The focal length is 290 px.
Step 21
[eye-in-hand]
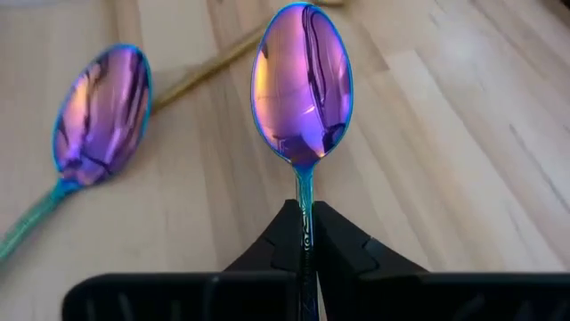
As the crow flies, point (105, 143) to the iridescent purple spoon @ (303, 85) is 3.4 inches.
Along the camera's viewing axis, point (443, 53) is 7.2 inches out.
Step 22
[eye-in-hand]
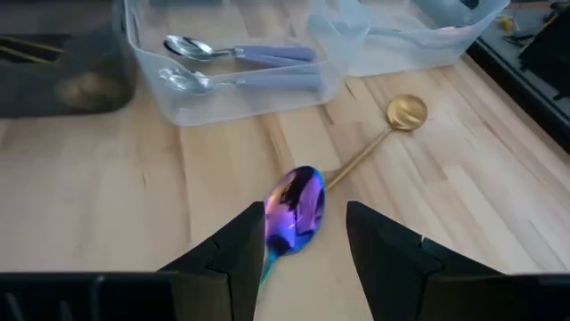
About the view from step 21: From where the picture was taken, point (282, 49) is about 4.3 inches away.
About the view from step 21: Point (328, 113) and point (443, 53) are 4.9 inches apart.
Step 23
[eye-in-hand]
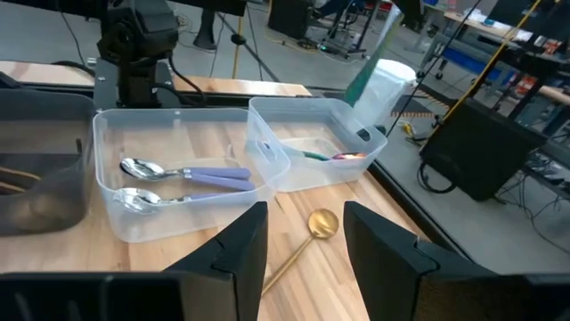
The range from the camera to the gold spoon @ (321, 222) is 14.6 inches.
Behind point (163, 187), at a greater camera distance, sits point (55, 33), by 80.3 inches.
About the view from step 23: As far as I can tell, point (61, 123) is 15.3 inches from the camera.
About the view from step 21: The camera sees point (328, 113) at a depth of 4.2 inches.
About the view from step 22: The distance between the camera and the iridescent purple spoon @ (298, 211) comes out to 7.8 inches.
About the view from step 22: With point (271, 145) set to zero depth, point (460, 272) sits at -8.0 inches.
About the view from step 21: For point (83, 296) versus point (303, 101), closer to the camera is point (83, 296).
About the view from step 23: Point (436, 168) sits 86.8 inches from the camera.
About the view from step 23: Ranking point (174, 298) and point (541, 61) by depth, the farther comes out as point (541, 61).
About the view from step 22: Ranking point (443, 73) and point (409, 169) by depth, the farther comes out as point (443, 73).
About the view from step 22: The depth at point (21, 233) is 7.5 inches.
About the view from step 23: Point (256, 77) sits 113.9 inches from the camera.
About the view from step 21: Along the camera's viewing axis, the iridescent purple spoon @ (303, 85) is 4.2 inches out.
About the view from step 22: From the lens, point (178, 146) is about 9.8 inches away.
